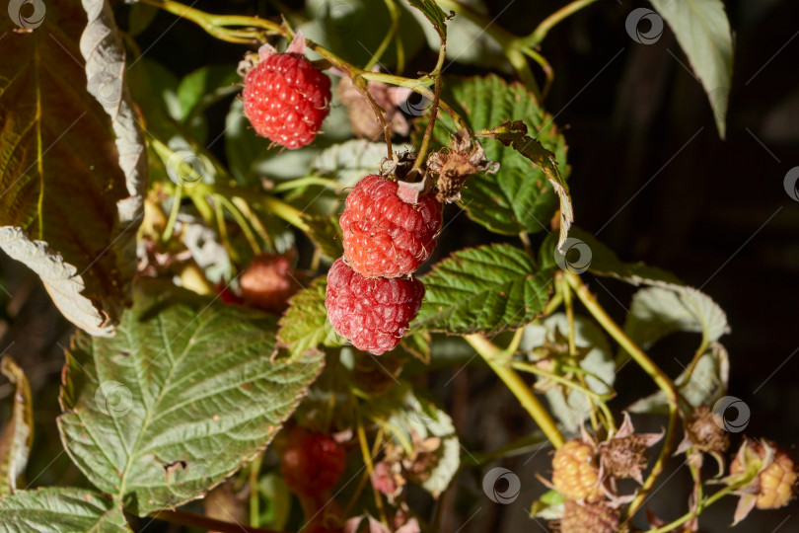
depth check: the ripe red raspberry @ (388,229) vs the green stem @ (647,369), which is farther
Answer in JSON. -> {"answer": "green stem"}
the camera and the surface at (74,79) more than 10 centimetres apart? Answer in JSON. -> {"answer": true}
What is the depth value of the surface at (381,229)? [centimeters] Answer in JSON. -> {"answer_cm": 16.3}
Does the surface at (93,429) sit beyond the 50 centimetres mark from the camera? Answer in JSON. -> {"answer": false}
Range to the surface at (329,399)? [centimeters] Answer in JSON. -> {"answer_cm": 25.5}
